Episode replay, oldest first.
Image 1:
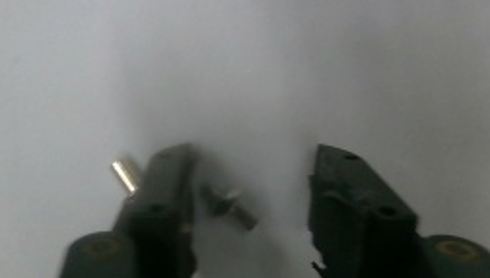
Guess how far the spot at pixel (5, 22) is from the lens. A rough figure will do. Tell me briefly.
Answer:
Approximately 4 inches.
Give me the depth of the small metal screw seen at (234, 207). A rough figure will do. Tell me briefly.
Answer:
Somewhere near 4 inches.
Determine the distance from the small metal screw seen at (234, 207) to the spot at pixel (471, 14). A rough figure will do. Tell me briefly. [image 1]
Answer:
3 inches or so.
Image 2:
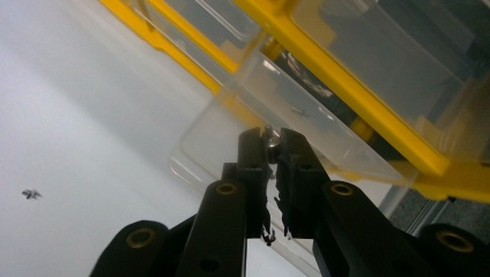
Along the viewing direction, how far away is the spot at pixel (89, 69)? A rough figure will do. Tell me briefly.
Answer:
I'd say 12 inches.
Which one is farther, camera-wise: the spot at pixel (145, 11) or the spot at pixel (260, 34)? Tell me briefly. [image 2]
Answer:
The spot at pixel (145, 11) is the more distant one.
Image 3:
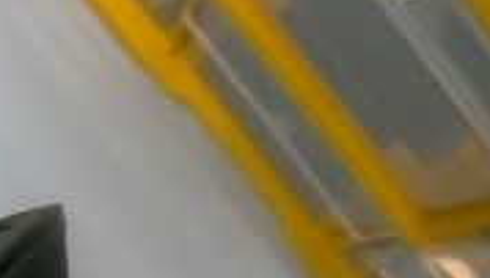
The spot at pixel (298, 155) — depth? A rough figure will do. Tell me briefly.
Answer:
The camera is 9 inches from the spot at pixel (298, 155).
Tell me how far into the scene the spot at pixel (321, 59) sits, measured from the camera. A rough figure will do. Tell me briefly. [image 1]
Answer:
Roughly 4 inches.
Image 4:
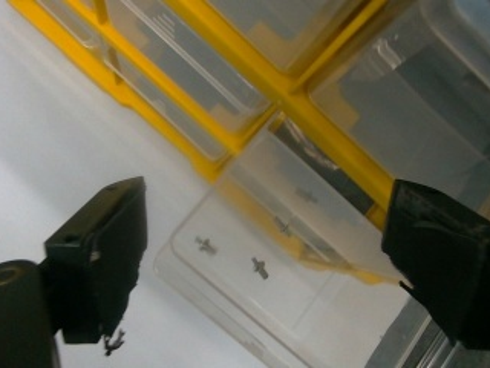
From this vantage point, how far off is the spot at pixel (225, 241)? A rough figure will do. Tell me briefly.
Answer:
About 13 inches.
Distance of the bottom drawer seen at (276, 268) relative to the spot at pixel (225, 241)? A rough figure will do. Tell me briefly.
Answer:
Around 2 inches.
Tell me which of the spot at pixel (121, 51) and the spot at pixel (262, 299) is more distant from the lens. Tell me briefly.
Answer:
The spot at pixel (262, 299) is further.
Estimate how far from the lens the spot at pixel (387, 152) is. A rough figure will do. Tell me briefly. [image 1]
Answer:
Roughly 4 inches from the viewpoint.
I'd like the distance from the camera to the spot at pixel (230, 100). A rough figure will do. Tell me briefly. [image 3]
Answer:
The camera is 11 inches from the spot at pixel (230, 100).
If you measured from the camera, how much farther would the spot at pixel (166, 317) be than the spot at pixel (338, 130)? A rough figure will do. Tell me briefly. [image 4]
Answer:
That's about 7 inches.
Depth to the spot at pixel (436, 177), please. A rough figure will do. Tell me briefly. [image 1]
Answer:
Its depth is about 4 inches.
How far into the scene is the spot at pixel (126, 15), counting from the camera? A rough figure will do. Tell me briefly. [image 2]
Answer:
I'd say 12 inches.
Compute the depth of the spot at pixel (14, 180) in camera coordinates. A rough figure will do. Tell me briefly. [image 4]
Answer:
That's 12 inches.
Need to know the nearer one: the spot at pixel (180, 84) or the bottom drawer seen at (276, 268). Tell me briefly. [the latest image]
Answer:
The nearer one is the spot at pixel (180, 84).
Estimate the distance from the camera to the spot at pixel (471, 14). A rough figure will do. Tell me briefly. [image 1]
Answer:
Estimated at 4 inches.
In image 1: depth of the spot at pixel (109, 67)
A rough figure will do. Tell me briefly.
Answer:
About 4 inches from the camera.
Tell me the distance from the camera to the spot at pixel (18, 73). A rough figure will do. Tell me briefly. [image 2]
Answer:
12 inches or so.
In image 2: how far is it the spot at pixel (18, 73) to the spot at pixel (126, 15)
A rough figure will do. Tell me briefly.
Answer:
Straight line: 6 inches.
